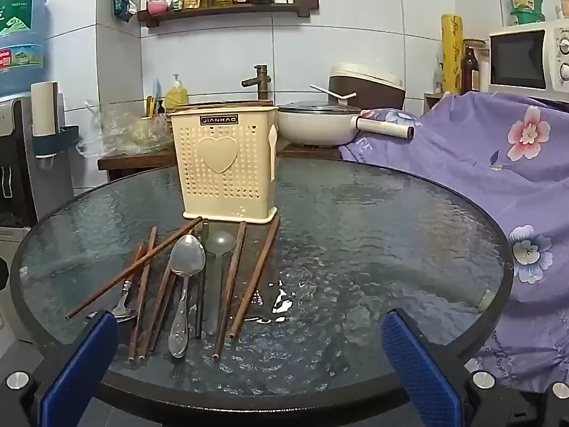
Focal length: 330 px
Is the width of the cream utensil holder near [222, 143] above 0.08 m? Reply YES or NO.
YES.
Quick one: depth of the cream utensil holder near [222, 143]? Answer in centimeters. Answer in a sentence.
From where the picture was taken, the cream utensil holder near [222, 143] is about 41.9 cm away.
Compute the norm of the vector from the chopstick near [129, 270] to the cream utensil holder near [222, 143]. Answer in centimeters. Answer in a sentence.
The Euclidean distance from the chopstick near [129, 270] to the cream utensil holder near [222, 143] measures 20.3 cm.
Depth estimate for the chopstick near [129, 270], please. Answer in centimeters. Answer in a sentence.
The chopstick near [129, 270] is at a depth of 31.7 cm.
